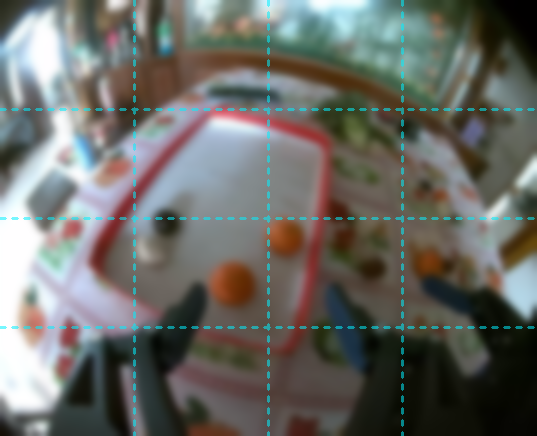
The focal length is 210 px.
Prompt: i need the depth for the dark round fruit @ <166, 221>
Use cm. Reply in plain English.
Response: I'd say 18 centimetres.

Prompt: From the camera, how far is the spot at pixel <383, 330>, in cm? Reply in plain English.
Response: Roughly 7 centimetres from the viewpoint.

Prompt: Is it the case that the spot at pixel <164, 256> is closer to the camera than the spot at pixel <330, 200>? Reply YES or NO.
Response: YES.

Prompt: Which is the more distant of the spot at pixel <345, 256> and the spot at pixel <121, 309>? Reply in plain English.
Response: Farther: the spot at pixel <345, 256>

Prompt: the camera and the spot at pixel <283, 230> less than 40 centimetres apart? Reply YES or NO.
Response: YES.

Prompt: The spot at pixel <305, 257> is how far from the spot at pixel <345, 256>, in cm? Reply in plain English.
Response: About 5 centimetres.

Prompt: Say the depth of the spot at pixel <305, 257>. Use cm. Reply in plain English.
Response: Looks like 20 centimetres.

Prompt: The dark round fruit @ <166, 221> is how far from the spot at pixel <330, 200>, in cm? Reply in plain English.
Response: My estimate is 19 centimetres.

